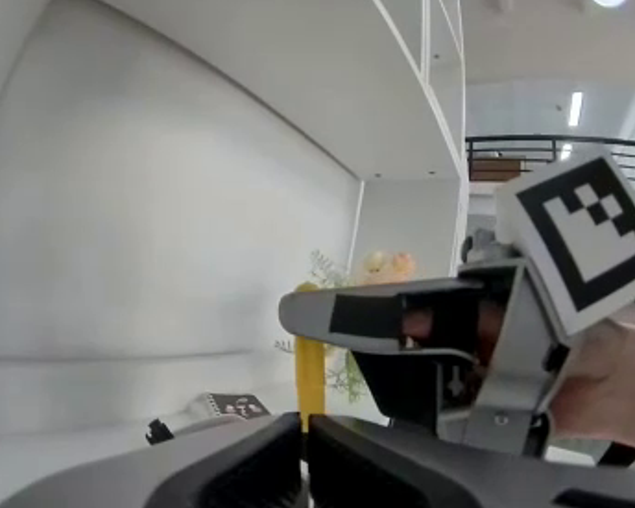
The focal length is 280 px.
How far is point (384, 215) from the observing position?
664mm

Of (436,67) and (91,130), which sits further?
(436,67)

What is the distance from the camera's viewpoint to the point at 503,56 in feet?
9.771

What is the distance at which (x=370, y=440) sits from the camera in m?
0.077

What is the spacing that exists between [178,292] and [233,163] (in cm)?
21.5

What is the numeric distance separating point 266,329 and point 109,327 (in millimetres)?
270

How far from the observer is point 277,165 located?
0.492 meters

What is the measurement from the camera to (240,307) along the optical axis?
445 millimetres

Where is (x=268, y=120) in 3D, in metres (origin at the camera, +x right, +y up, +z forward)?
(-0.084, 0.236, 0.467)

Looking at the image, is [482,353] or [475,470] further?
[482,353]

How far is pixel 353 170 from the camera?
0.666m

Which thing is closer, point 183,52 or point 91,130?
point 91,130

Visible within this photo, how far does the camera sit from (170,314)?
1.144 feet

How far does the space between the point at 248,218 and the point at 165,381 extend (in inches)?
10.93

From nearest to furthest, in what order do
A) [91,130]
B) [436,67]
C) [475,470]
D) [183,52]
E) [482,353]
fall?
[475,470], [482,353], [91,130], [183,52], [436,67]

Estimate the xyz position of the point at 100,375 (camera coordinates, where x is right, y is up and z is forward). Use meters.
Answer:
(-0.258, -0.141, 0.259)

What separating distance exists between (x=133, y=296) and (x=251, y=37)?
35.6 cm

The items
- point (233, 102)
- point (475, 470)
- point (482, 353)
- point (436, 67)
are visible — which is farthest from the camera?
point (436, 67)

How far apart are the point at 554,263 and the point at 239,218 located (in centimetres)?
41.2

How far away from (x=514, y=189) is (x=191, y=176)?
0.376 m

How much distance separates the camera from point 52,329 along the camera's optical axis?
0.748ft

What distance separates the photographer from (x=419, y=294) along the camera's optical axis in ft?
0.391

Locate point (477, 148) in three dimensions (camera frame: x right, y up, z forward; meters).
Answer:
(2.485, 1.668, 3.959)
